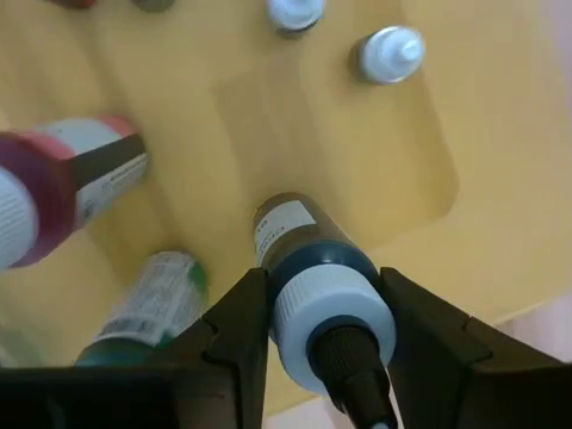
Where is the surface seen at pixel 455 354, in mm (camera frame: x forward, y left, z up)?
(61, -27, -22)

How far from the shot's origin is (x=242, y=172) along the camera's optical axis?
0.579 ft

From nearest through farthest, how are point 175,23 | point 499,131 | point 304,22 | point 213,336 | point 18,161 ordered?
point 213,336
point 18,161
point 304,22
point 175,23
point 499,131

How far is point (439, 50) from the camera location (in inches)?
6.49

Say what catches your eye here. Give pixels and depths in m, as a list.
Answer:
- dark bottle (308, 268): 0.097 m

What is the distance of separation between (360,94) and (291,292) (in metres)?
0.109

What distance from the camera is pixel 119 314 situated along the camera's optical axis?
0.138 m

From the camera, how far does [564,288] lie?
207mm

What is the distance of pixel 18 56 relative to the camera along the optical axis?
157 millimetres

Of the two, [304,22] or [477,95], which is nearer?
[304,22]

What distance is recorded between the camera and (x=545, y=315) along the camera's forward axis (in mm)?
212

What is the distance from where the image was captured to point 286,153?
0.574 feet

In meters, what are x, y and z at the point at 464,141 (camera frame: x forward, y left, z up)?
(0.177, -0.082, 0.034)

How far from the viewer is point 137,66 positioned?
161mm

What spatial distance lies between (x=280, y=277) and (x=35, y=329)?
0.541ft

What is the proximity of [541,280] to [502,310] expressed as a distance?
2.6 cm

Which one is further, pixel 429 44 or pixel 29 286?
pixel 29 286

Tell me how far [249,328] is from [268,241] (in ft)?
0.179
